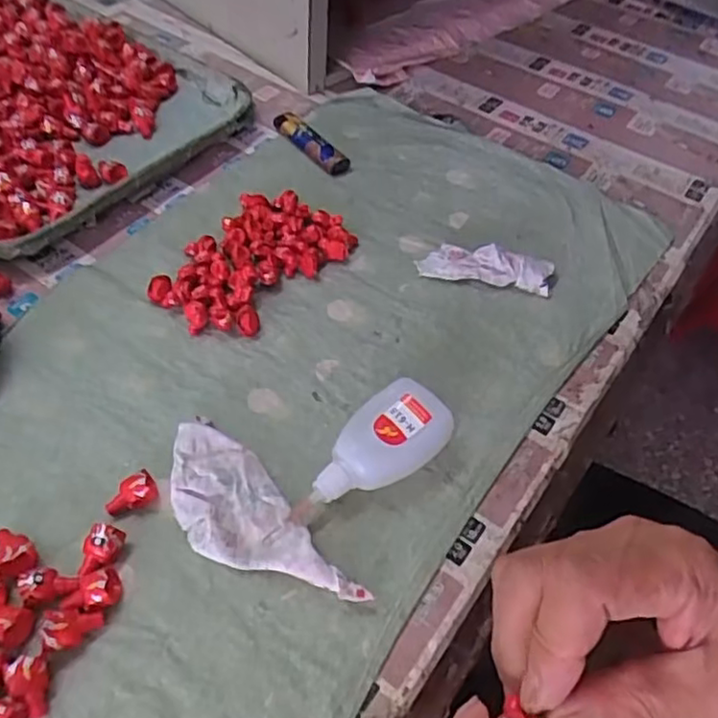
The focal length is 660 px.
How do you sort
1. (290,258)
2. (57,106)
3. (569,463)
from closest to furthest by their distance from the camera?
(569,463), (290,258), (57,106)

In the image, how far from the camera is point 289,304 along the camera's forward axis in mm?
426

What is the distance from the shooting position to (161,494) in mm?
340

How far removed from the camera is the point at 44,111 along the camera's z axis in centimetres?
50.3

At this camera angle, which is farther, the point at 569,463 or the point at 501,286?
the point at 501,286

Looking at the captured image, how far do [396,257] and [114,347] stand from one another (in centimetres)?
19.5

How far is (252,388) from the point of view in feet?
1.260

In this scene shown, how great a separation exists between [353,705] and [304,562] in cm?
6.3

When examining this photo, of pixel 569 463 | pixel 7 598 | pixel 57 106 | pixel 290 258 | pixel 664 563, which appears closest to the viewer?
pixel 664 563

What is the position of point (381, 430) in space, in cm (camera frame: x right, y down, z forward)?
(1.2, 3.7, 34.2)

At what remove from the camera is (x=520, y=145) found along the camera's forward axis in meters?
0.554

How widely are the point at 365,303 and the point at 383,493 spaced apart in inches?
5.40

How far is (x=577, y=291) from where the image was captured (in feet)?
1.467

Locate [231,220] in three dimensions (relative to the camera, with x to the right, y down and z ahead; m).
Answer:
(-0.086, -0.094, 0.448)

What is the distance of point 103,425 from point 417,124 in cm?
36.0

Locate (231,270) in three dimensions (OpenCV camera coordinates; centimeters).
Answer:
(-8.3, -5.8, 43.1)

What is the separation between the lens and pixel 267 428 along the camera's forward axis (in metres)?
0.368

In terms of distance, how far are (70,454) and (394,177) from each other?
312 mm

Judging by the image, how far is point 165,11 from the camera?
661 millimetres

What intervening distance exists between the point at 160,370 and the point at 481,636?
22.9 cm

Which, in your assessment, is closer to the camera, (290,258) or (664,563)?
(664,563)

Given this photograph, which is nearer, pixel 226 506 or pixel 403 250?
pixel 226 506

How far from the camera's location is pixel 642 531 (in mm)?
258
